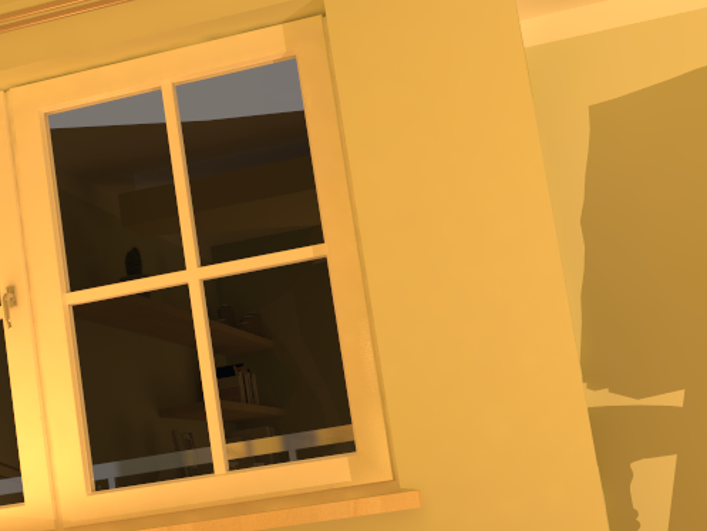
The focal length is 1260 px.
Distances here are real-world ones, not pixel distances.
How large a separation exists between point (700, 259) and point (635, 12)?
0.89 m

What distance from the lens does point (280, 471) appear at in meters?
3.20

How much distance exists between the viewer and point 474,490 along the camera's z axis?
298cm

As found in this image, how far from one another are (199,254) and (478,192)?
77cm

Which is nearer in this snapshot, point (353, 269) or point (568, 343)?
point (568, 343)

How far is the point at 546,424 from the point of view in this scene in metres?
2.97

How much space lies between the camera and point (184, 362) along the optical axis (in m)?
3.31

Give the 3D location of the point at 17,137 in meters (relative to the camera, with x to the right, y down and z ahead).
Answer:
(-0.93, -0.36, 3.47)

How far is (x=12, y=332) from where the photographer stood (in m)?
3.39

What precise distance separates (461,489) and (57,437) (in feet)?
3.62

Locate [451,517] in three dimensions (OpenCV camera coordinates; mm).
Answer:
(232, 596, 2977)

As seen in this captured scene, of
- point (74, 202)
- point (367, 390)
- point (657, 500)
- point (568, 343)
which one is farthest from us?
point (657, 500)

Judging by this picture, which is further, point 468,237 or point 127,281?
point 127,281

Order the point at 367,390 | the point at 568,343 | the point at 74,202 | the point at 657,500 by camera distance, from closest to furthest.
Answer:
the point at 568,343
the point at 367,390
the point at 74,202
the point at 657,500

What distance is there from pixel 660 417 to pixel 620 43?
1.29m

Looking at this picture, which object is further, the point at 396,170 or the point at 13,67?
the point at 13,67

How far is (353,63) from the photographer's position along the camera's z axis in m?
3.18

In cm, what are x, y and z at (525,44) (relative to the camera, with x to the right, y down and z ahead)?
(60, -77, 455)

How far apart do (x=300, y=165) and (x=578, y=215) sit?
1425 millimetres

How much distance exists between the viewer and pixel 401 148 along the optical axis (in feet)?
10.3

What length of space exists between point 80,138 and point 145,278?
0.45 m

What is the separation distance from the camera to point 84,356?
337 centimetres

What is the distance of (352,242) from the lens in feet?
10.7
